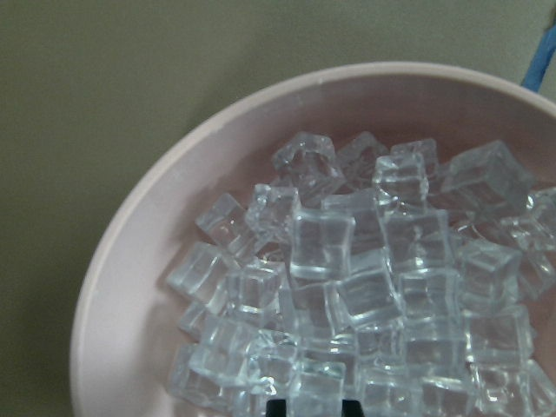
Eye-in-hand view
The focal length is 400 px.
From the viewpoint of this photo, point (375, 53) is 0.210m away.
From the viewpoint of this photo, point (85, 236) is 0.219m away.
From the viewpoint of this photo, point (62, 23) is 0.203m away.
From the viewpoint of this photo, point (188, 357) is 0.183m away.
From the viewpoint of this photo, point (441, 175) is 0.164m away.
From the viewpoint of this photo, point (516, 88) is 0.117m away.
